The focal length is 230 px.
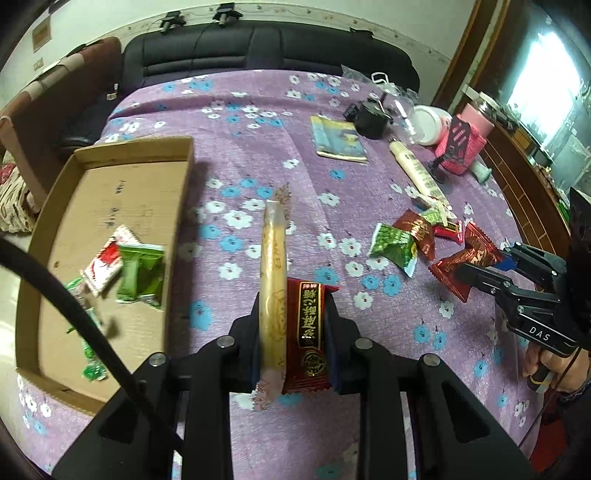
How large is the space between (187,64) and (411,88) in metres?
1.33

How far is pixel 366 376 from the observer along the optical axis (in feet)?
0.21

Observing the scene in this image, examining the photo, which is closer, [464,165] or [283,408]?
[283,408]

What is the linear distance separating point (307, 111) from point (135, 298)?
397 mm

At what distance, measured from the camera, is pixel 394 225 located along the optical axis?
0.836 feet

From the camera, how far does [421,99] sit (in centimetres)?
116.6

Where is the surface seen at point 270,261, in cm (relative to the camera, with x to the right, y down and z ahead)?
(-0.9, 0.7, 8.8)

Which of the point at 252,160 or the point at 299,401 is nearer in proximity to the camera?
the point at 299,401

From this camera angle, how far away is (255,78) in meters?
0.35

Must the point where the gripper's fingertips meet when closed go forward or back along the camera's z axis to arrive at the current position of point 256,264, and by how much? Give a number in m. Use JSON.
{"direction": "forward", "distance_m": 0.082}

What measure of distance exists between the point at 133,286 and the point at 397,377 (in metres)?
0.18

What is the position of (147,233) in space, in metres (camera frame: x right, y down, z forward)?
(-0.149, -0.010, 0.198)

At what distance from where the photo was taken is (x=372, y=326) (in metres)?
0.20

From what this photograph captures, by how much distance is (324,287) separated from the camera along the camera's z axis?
0.11 metres

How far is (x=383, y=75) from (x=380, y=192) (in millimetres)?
1192

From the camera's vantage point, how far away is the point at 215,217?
22.5 centimetres

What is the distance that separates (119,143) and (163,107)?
170mm

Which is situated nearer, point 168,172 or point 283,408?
point 283,408

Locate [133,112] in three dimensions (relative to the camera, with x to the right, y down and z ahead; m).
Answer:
(-0.303, -0.250, 0.296)

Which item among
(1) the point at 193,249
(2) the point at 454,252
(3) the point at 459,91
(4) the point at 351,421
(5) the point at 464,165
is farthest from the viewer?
(3) the point at 459,91

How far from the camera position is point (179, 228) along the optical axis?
0.21 m

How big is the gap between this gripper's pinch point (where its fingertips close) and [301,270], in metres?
0.09

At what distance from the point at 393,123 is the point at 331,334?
1.505ft

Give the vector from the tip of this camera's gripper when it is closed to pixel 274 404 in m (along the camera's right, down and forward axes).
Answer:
(-0.015, 0.098, 0.021)

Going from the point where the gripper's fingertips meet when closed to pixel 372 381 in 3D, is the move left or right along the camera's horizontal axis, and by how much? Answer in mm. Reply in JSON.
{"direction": "right", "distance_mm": 25}

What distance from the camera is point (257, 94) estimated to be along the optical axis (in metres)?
0.35

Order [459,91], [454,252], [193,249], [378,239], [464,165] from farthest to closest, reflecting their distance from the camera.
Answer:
[459,91] → [464,165] → [454,252] → [378,239] → [193,249]
